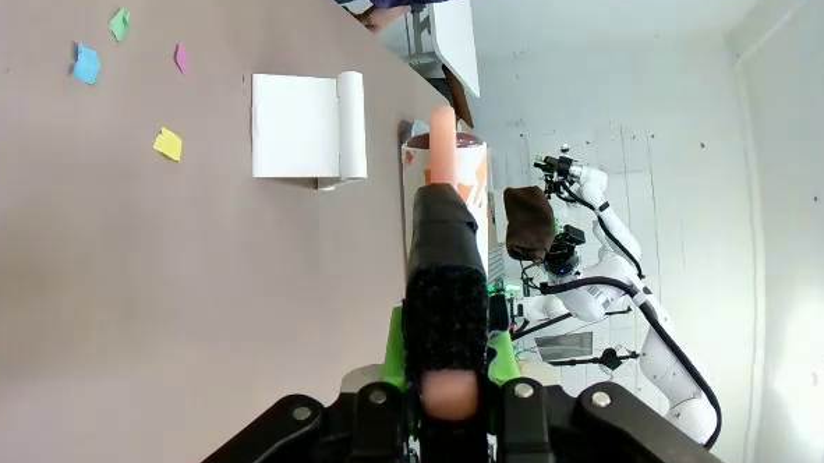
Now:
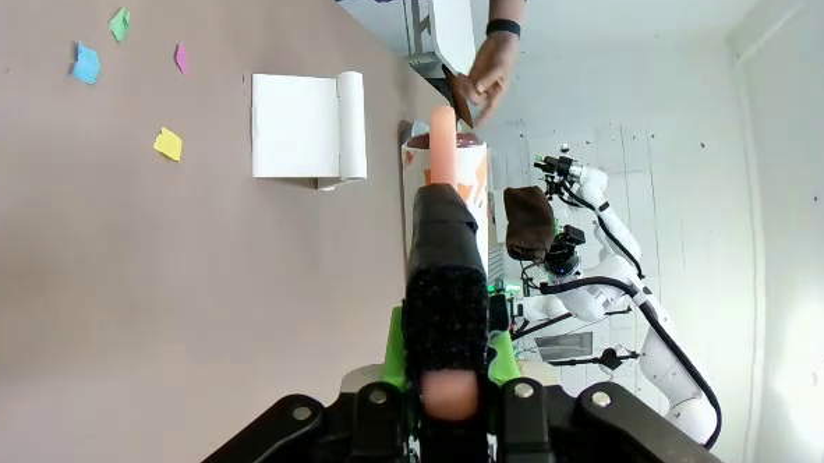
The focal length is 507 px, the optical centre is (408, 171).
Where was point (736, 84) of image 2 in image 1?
[736, 84]
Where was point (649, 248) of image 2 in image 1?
[649, 248]
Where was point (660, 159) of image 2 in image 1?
[660, 159]
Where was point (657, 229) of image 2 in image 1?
[657, 229]
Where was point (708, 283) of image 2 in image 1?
[708, 283]
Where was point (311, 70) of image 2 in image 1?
[313, 76]
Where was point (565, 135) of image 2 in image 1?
[565, 135]
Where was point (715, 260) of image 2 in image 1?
[715, 260]
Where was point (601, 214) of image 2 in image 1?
[601, 213]
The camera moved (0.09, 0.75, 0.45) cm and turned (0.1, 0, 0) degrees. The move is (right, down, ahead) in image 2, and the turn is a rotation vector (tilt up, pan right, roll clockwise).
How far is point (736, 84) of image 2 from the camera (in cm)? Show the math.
Match in image 1: (736, 84)
Lens distortion: too large to triangulate
Depth by eye ≈ 332.1 cm
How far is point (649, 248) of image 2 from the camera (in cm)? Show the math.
Match in image 1: (649, 248)
Lens distortion: too large to triangulate
Depth by eye ≈ 347.8 cm
